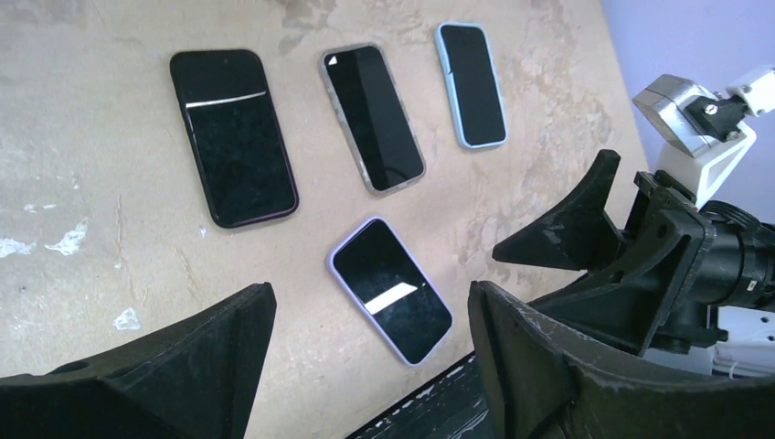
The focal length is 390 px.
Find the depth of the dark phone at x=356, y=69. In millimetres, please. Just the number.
399
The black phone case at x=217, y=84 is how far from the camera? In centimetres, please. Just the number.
33.1
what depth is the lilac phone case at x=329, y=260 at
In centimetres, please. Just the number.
37.1
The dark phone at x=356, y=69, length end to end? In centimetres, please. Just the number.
14.6
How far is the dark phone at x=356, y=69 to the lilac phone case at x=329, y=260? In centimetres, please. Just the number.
19.5
